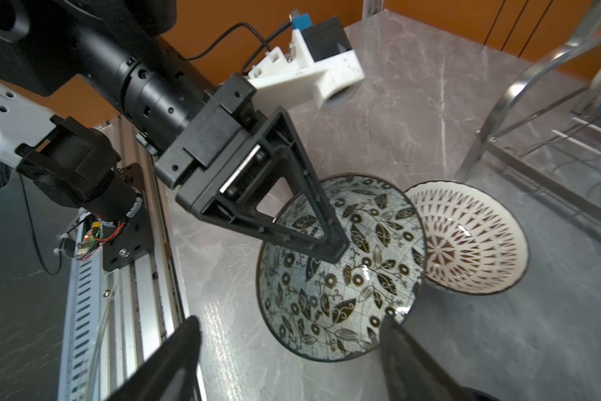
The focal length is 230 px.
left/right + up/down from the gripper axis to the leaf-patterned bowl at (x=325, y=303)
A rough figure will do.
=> Shift 3 cm right and 6 cm down.
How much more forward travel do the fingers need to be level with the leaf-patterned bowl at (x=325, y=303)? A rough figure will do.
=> 6 cm along the approach axis.
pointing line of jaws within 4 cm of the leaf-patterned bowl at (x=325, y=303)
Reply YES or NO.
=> NO
